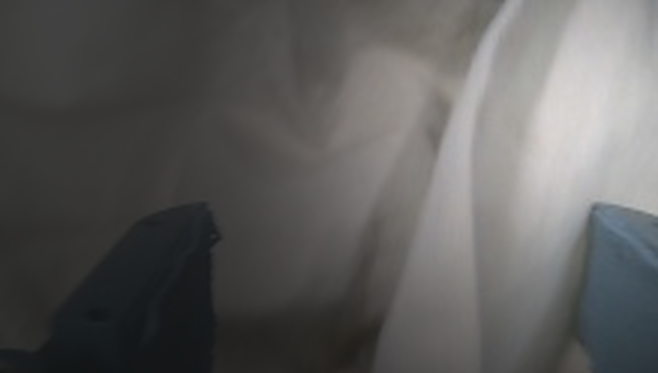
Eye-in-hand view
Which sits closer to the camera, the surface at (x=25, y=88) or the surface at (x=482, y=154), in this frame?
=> That would be the surface at (x=482, y=154).
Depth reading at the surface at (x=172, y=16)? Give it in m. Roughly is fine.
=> That's 0.14m.
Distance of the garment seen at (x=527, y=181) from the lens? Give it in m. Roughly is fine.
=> Maybe 0.11m.
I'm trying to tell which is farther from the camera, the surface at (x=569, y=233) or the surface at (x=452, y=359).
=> Probably the surface at (x=569, y=233).
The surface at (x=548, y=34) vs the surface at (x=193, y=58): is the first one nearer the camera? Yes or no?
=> yes
